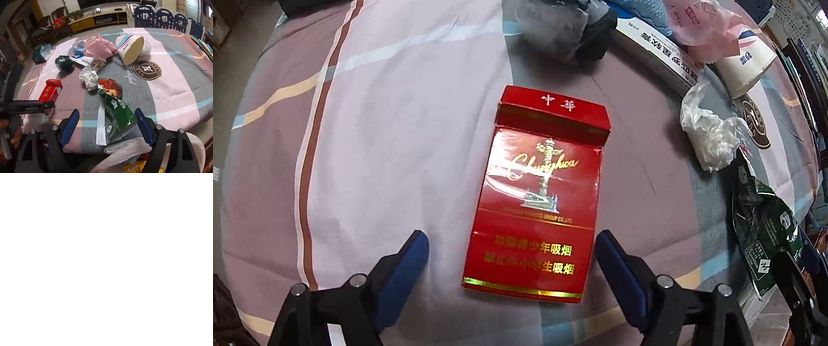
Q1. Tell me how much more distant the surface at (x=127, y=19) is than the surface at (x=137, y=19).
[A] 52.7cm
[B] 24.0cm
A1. [A]

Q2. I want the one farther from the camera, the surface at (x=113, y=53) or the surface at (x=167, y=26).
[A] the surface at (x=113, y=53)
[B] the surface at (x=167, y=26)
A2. [B]

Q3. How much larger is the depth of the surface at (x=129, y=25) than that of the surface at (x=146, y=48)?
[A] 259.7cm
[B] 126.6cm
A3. [B]

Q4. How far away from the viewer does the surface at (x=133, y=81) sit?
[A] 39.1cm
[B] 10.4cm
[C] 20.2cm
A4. [C]

